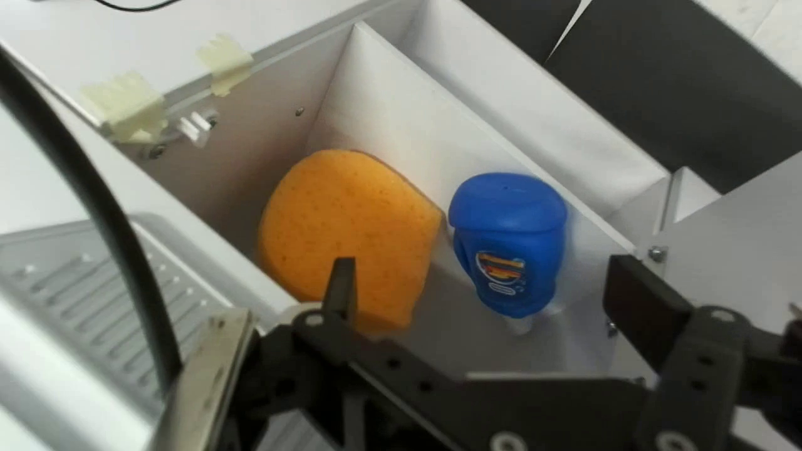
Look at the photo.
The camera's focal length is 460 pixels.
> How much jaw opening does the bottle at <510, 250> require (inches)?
2.7 inches.
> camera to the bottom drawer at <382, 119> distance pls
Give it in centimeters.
32.6 centimeters.
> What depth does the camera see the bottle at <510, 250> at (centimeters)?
26.2 centimeters.
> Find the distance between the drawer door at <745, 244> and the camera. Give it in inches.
7.8 inches.
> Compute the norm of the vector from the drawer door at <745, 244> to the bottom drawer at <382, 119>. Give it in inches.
8.8 inches.
